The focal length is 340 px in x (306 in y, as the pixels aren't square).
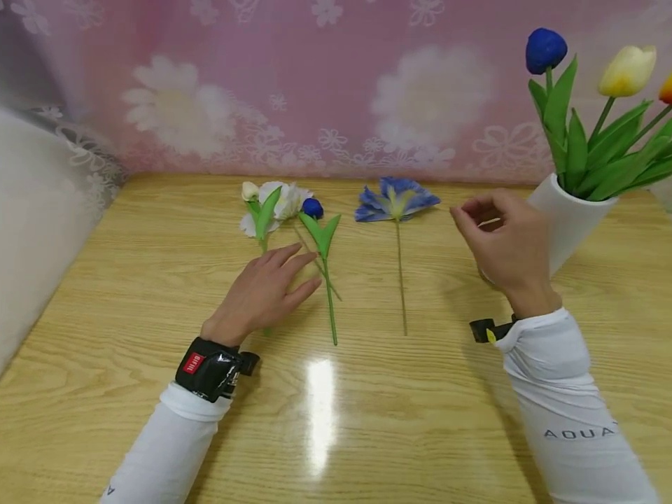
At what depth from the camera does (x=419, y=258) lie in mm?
545

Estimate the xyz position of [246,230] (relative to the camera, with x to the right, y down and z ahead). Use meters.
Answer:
(-0.153, -0.041, 0.574)

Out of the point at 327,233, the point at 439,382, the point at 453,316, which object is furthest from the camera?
the point at 327,233

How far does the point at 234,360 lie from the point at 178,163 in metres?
0.477

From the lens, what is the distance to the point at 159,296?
1.668 feet

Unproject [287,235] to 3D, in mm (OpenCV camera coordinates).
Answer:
(-83, -30, 572)

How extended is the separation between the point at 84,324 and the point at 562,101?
659 millimetres

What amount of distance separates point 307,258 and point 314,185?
0.839ft

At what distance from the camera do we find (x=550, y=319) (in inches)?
12.20

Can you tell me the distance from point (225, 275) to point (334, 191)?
266 mm

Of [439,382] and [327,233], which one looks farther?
[327,233]

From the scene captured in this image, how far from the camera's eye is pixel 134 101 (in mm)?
522

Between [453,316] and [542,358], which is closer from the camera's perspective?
[542,358]

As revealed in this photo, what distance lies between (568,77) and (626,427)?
17.24 inches

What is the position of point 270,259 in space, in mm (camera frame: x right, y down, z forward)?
(-85, 11, 434)

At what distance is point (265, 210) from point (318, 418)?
1.152ft

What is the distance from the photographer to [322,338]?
463 mm

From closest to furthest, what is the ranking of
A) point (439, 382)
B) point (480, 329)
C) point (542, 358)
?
1. point (542, 358)
2. point (480, 329)
3. point (439, 382)

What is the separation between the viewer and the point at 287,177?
2.149ft

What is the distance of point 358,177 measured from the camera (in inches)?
25.52

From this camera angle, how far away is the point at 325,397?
0.414m

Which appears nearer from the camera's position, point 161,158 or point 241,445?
point 241,445

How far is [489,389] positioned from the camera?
42.2cm
